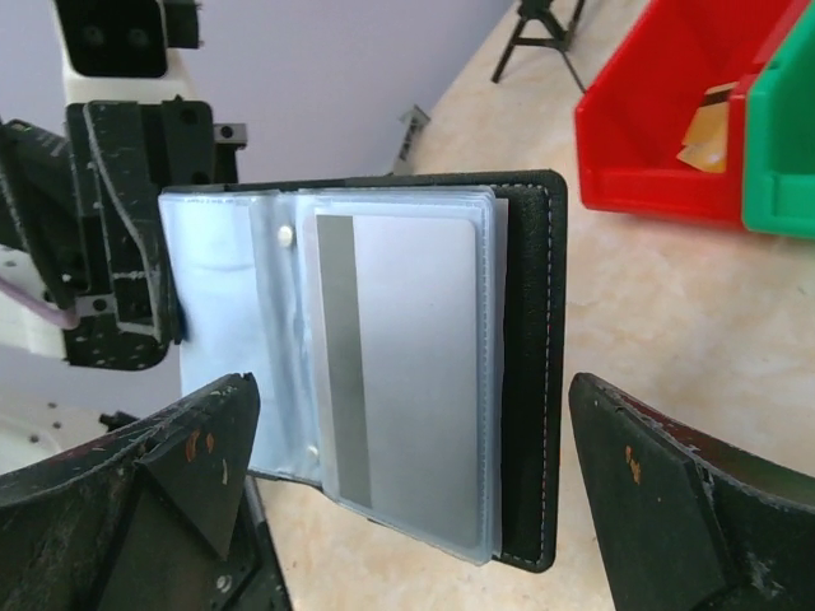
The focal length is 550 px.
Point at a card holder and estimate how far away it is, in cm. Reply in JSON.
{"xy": [425, 444], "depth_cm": 14.0}
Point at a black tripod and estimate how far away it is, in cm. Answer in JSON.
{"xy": [557, 41], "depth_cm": 55.4}
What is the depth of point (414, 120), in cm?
73.6
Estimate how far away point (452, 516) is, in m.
0.141
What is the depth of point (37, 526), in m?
0.064
